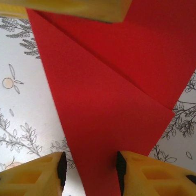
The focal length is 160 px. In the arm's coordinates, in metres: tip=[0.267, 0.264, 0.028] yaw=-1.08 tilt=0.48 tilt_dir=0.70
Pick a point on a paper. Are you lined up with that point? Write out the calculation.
Paper: pixel (101, 101)
Spot straight below the gripper: (93, 151)
Error right in the picture ≈ 0.005 m
Error up in the picture ≈ 0.033 m
Picture right, in the arm's axes = (cos(yaw), sin(yaw)) = (cos(-1.08), sin(-1.08)) = (0.471, -0.882)
Picture up, in the arm's axes = (-sin(yaw), cos(yaw)) = (0.882, 0.471)
Move = error right × picture right + error up × picture up = 0.005 × (0.471, -0.882) + 0.033 × (0.882, 0.471) = (0.031, 0.011) m
New position = tip + move = (0.267, 0.264) + (0.031, 0.011) = (0.298, 0.275) m
Length of the move = √(0.031² + 0.011²) = 0.033 m
Lined up (within 0.02 m)? 0.033 ≥ 0.02, so no
